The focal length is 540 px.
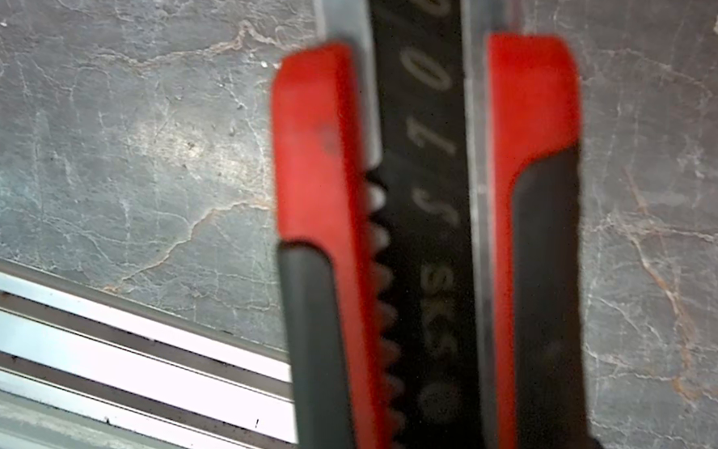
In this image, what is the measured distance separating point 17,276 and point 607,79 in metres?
0.27

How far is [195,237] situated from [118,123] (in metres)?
0.05

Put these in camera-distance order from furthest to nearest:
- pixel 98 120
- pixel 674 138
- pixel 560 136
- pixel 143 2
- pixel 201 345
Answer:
1. pixel 201 345
2. pixel 98 120
3. pixel 143 2
4. pixel 674 138
5. pixel 560 136

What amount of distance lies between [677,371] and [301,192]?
239 mm

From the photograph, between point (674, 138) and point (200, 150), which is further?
point (200, 150)

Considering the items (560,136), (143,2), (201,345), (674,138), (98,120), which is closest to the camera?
(560,136)

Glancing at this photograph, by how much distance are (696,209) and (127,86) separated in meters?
0.24

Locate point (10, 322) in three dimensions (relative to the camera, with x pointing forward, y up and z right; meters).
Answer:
(0.287, -0.039, -0.155)

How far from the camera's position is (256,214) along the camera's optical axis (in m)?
0.24

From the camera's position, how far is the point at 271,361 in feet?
0.88

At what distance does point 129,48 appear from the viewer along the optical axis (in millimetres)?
230

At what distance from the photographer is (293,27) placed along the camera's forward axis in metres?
0.21

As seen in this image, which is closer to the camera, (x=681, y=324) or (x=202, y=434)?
(x=681, y=324)

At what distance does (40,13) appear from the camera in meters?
0.23

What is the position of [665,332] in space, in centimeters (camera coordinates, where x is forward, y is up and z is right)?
(22.5, -4.4, 13.4)

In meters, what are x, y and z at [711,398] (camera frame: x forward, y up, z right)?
(0.231, -0.074, 0.159)

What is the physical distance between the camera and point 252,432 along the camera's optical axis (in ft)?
0.94

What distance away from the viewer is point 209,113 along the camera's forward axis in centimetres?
23.3

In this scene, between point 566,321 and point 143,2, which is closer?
point 566,321

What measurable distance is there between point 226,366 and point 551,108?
0.814 ft

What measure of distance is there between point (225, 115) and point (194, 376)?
0.12 meters

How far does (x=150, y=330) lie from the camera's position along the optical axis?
0.27m

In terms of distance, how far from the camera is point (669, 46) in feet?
0.61
